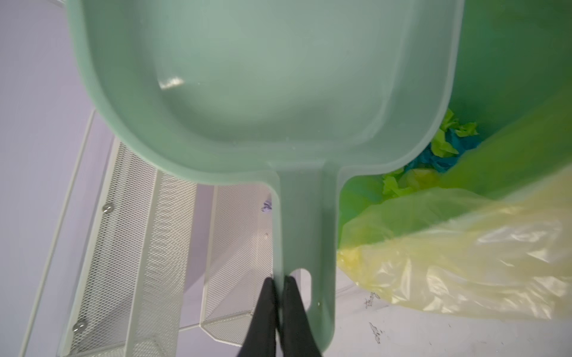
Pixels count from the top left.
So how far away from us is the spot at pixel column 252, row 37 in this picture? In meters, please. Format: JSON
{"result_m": 0.087}
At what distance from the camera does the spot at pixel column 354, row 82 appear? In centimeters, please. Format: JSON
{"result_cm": 10.7}
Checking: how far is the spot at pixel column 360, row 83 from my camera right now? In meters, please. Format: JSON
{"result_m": 0.108}
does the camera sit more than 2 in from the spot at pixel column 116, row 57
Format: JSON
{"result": true}
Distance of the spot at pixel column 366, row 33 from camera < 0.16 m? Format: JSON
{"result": true}
